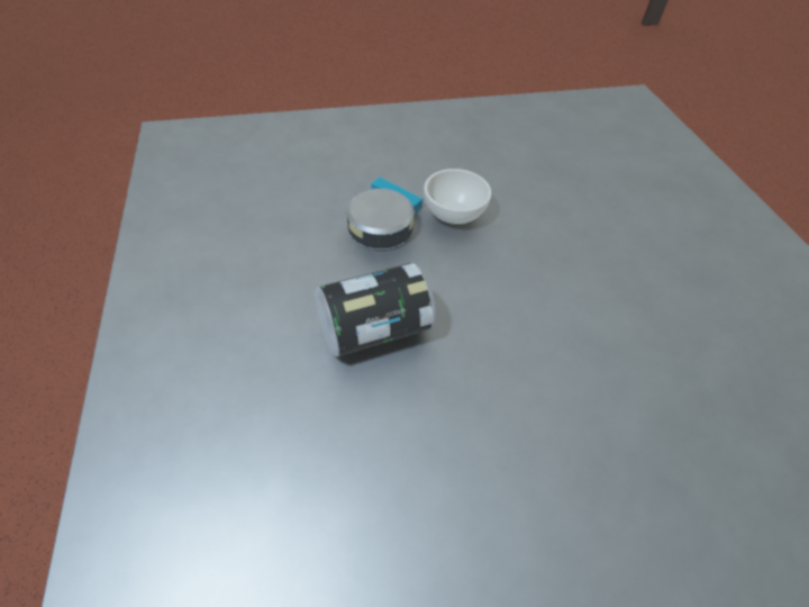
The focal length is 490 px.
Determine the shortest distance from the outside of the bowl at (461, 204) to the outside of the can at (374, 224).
20 millimeters.
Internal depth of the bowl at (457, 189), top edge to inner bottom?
37 millimeters.
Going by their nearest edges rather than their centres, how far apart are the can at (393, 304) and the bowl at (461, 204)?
116 millimeters.
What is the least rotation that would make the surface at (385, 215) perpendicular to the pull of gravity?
0 degrees.
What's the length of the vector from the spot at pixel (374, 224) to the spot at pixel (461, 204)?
145 millimeters.
